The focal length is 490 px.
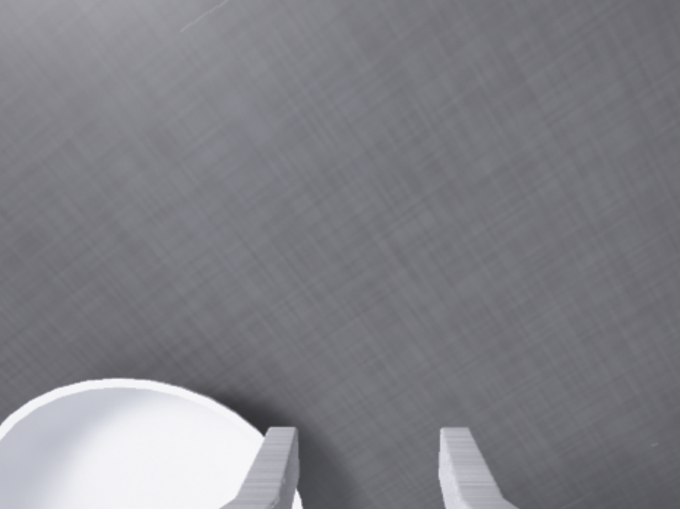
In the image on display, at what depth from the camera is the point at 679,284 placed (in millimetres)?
177

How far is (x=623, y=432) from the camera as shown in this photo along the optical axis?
7.60 inches

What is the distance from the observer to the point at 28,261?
0.18m

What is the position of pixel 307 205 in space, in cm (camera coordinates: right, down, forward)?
(-1.1, -1.7, 17.6)

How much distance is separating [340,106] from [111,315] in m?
0.12

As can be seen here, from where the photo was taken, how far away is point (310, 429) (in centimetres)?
19.8

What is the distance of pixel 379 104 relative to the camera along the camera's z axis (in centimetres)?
16.6

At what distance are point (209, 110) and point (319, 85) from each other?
38 mm

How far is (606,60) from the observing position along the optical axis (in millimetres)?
160

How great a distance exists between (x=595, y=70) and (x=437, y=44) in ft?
0.18

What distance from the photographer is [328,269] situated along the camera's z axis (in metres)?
0.18

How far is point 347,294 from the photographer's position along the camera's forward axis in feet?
0.60

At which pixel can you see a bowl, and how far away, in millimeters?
[107,487], 204 millimeters

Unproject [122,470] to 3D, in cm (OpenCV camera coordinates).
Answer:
(-8.8, 8.8, 20.1)

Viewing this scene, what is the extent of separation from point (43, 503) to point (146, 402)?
0.205 ft
